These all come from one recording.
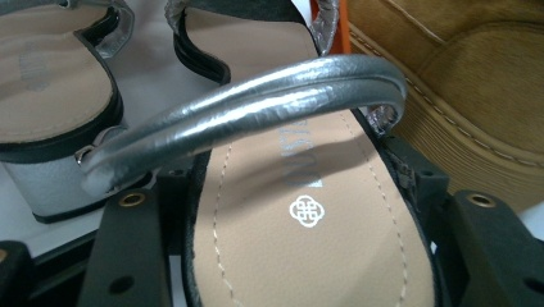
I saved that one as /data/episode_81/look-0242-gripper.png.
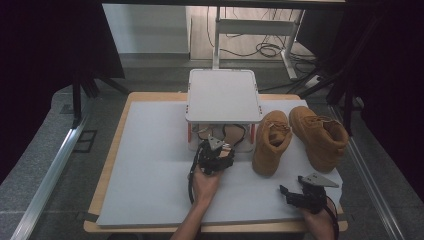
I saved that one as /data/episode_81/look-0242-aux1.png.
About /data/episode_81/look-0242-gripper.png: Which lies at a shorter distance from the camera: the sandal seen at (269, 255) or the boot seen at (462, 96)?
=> sandal
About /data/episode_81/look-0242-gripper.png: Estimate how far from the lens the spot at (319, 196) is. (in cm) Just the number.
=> 7.4
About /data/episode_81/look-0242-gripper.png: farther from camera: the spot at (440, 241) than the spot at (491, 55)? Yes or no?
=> no
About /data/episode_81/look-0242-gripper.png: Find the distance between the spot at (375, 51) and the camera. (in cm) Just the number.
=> 19.6
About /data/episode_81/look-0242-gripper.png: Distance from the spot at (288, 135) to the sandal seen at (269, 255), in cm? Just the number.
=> 3.8
